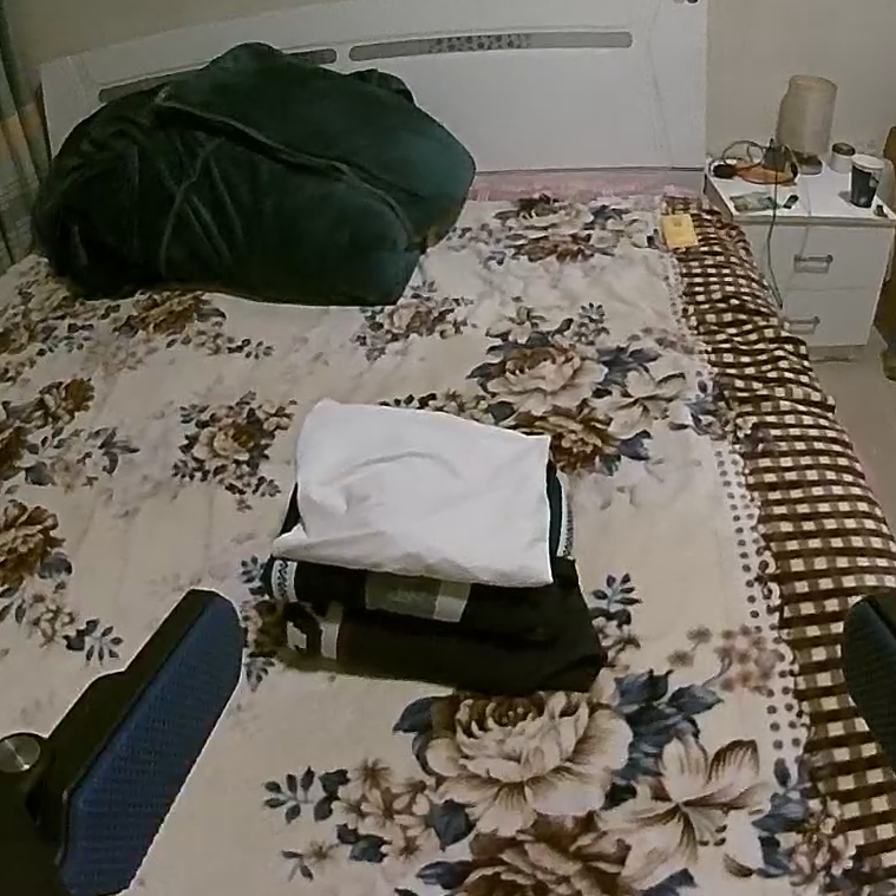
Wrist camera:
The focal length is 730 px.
what depth is the floral blanket at pixel x=672, y=889 at
Answer in millimeters. Roughly is fine. Digits only.

470

Could you tell me the width of the white garment at pixel x=397, y=490? Answer in millimeters. Roughly is fine. Digits only.

232

Which is nearer in depth, the white garment at pixel x=397, y=490 or the dark green cushion at pixel x=265, y=175?

white garment

